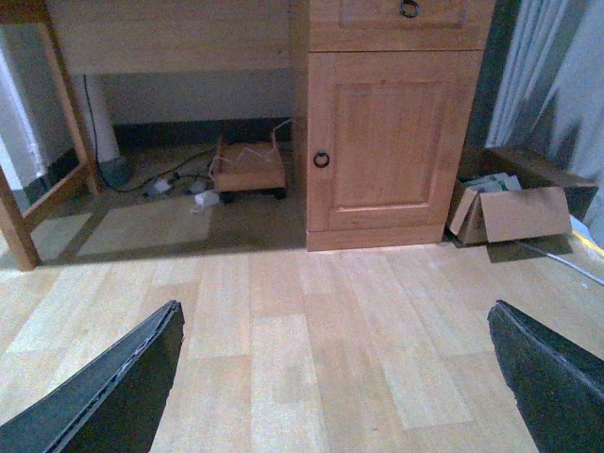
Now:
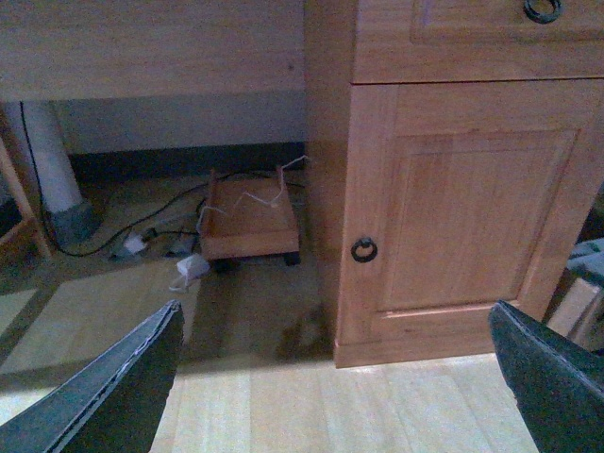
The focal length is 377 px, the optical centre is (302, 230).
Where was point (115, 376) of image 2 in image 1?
on the gripper
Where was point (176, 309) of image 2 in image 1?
on the gripper
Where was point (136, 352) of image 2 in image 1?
on the gripper
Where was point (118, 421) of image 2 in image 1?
on the gripper
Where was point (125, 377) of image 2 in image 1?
on the gripper
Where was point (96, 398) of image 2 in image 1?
on the gripper
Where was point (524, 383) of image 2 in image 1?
on the gripper
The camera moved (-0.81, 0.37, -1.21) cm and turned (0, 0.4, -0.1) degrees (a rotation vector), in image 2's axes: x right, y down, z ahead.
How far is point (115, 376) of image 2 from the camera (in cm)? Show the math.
Match in image 1: it moves with the camera, so can't triangulate
Depth by eye ≈ 7.1 cm
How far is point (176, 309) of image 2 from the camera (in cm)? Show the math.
Match in image 1: it moves with the camera, so can't triangulate
Depth by eye ≈ 9.6 cm
